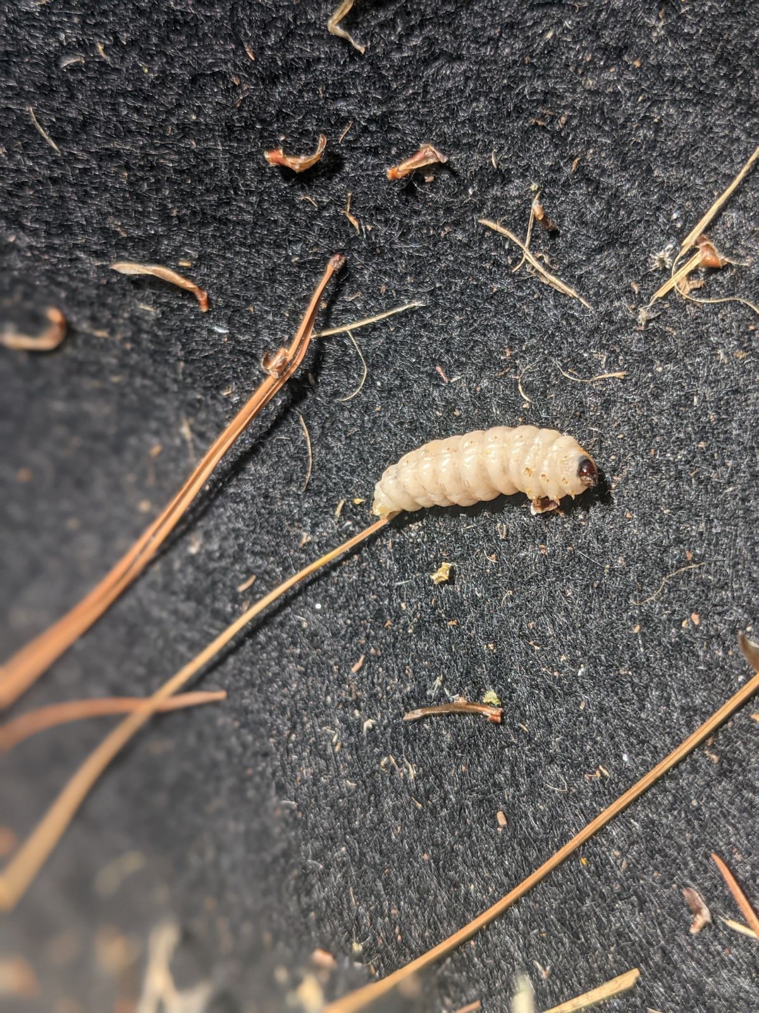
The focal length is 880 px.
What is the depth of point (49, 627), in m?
0.051
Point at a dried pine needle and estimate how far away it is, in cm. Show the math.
Location: (369, 320)
Opposite edges: (315, 337), (425, 303)
Size in the image = √((425 − 315)² + (337 − 303)²) = 115 px
True size ≈ 1.1 cm
Distance = focal length × true size ÷ size in the image = 880 × 1.1 ÷ 115 = 8.4 cm
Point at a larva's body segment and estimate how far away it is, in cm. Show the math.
Location: (488, 470)
Opposite edges: (377, 484), (591, 458)
Size in the image = √((591 − 377)² + (484 − 458)²) = 216 px
True size ≈ 1.9 cm
Distance = focal length × true size ÷ size in the image = 880 × 1.9 ÷ 216 = 7.7 cm
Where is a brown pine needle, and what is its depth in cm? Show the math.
Location: (536, 263)
Opposite edges: (478, 218), (591, 311)
Size in the image = √((591 − 478)² + (311 − 218)²) = 146 px
True size ≈ 1.3 cm
Distance = focal length × true size ÷ size in the image = 880 × 1.3 ÷ 146 = 7.8 cm
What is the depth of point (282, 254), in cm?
7.7
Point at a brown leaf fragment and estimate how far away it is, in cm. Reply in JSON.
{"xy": [164, 278], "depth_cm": 7.4}
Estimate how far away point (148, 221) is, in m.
0.074
